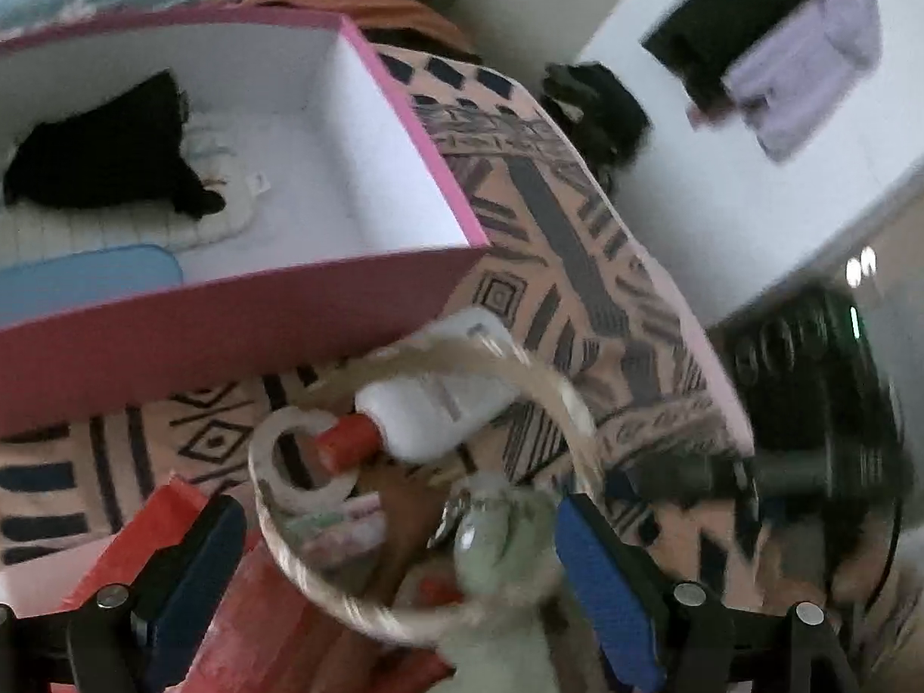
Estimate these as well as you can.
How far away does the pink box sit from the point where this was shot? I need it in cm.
31.3 centimetres
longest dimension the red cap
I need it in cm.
3.4 centimetres
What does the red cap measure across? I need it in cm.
2.3 centimetres
